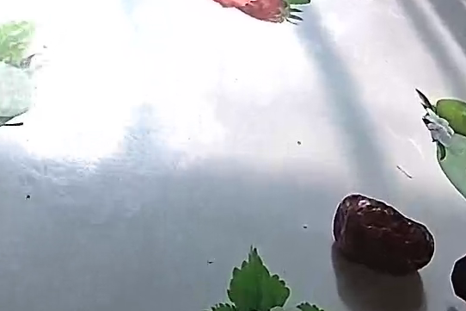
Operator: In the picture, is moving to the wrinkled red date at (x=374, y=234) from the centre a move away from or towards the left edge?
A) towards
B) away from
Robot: B
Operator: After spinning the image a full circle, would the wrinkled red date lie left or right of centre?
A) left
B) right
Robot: B
